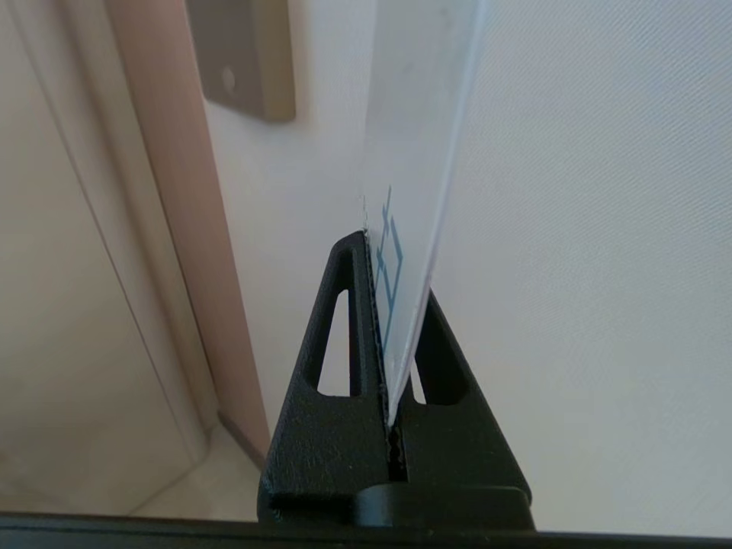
What's the distance from my viewpoint to the spot at (252,454)? Use centimeters.

102.8 cm.

From this vantage point, how far off is the spot at (523,140)? Use centimeters.

21.6 cm.

The spot at (589,372) — depth? Use centimeters.

25.0 cm.

Along the viewing direction, how far away is the spot at (579,179)? Use centimeters.

20.7 cm.

How far back from the lens is the spot at (682,36)? Use centimeters.

16.3 cm.

